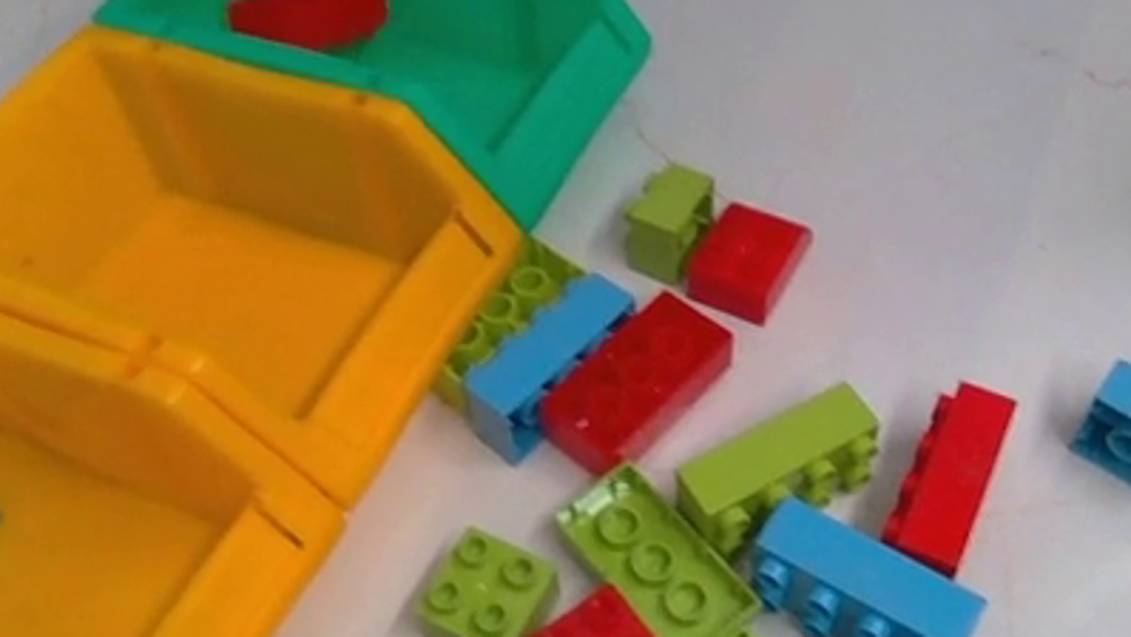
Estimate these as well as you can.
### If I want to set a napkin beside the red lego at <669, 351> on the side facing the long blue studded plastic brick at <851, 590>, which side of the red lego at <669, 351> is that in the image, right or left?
right

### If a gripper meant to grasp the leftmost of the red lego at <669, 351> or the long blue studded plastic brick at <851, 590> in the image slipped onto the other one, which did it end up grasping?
the long blue studded plastic brick

